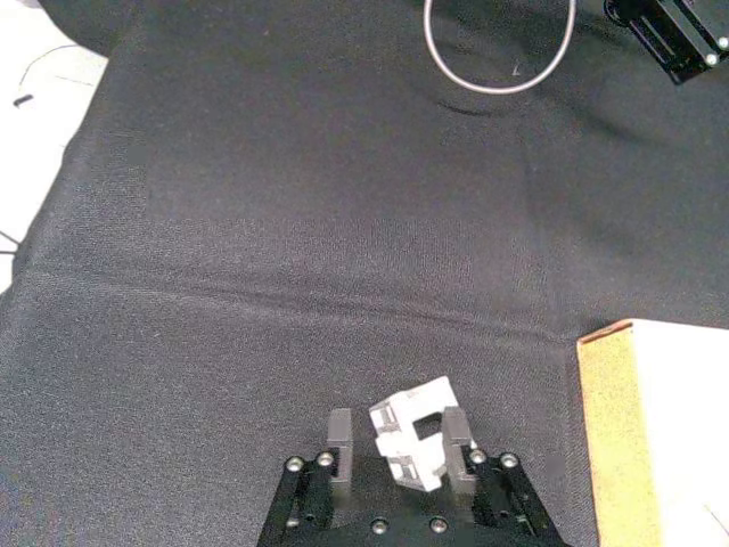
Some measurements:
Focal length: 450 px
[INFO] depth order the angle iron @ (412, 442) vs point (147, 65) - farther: point (147, 65)
